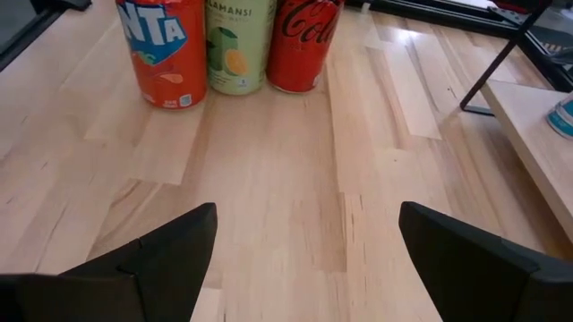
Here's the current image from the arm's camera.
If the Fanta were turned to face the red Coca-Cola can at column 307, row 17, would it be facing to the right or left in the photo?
right
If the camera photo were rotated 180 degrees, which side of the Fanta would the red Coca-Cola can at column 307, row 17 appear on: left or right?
left
